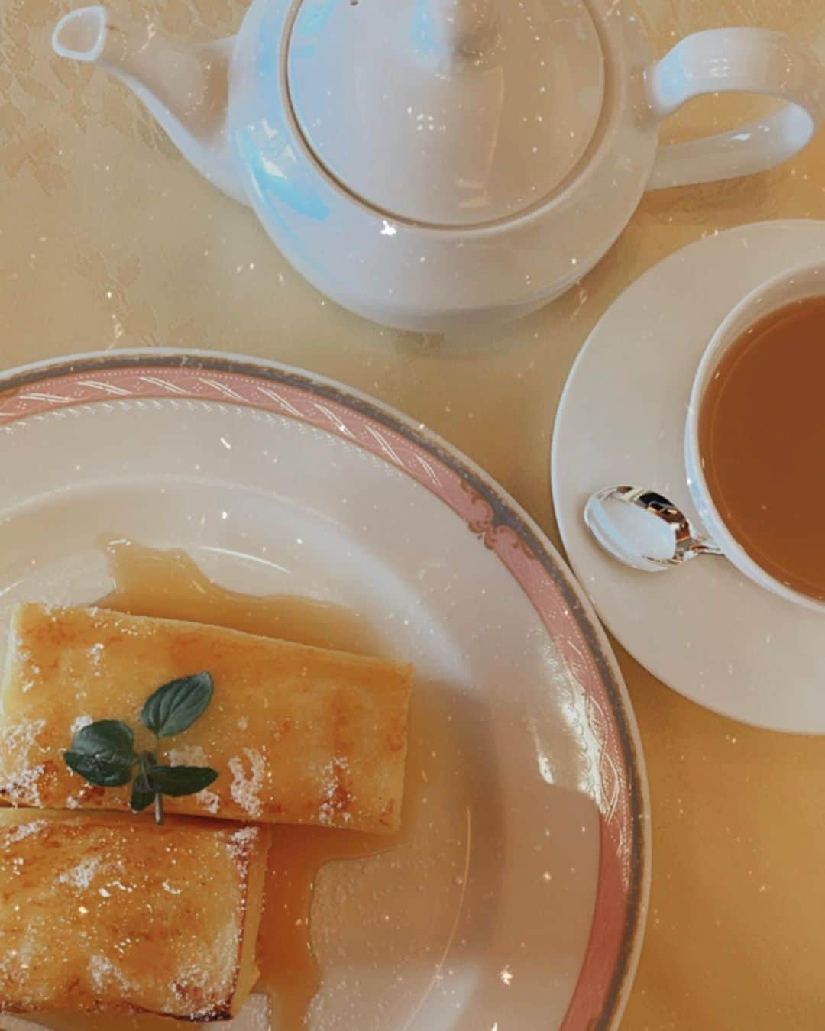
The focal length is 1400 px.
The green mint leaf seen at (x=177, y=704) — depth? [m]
Depth: 0.428 m.
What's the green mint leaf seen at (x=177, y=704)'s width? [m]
0.015 m, roughly.
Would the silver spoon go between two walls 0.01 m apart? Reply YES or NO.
NO
